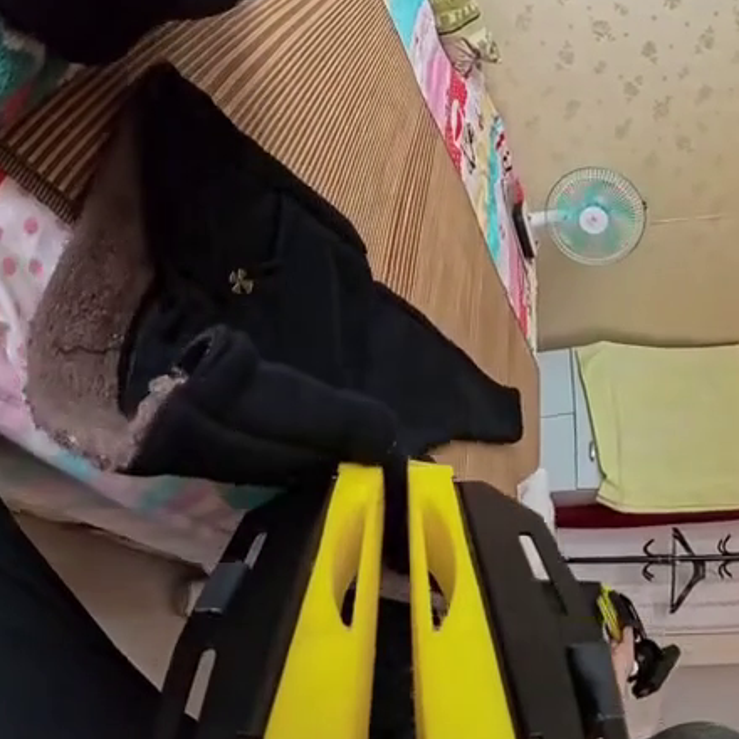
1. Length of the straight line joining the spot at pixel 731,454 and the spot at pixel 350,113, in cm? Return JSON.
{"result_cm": 272.3}
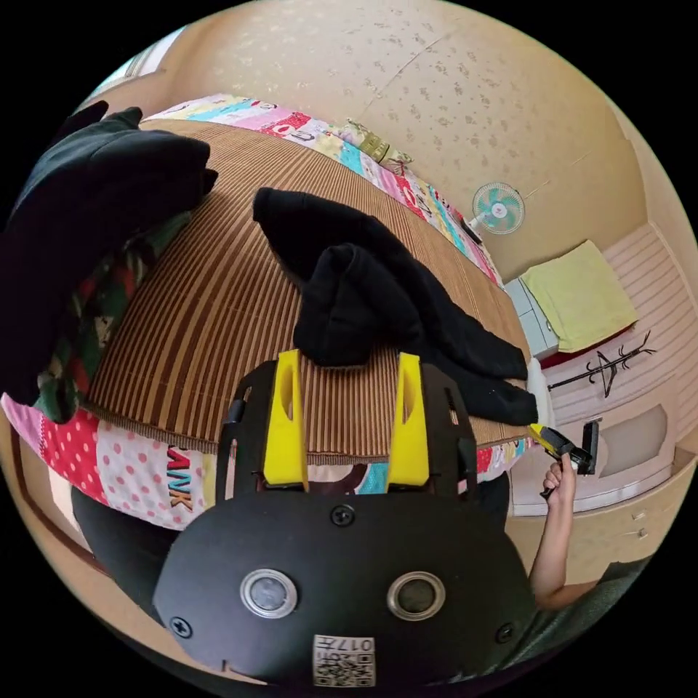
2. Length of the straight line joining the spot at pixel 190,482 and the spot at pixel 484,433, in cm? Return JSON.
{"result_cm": 56.5}
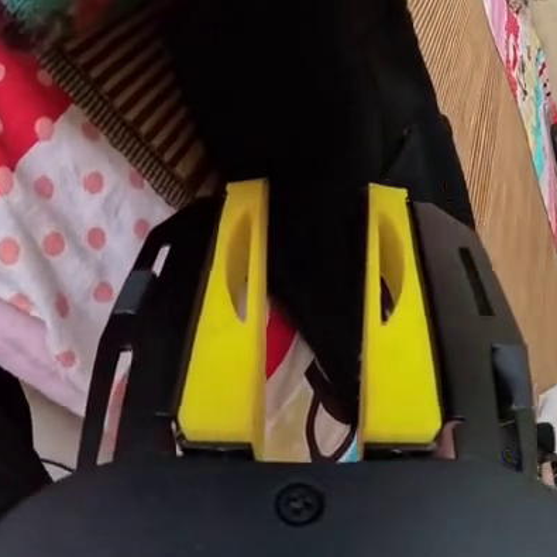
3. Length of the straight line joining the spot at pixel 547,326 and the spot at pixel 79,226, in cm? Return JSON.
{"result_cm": 131.0}
